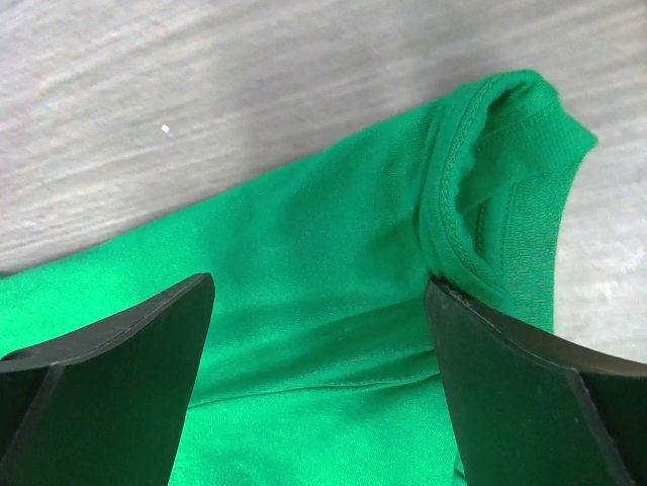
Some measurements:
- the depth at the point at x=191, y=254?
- It's 7.0 in away.
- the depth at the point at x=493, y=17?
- It's 5.0 in away.
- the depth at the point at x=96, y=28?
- It's 6.4 in away.
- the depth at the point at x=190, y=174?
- It's 6.6 in away.
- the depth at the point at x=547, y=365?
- It's 2.8 in away.
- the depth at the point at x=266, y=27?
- It's 5.7 in away.
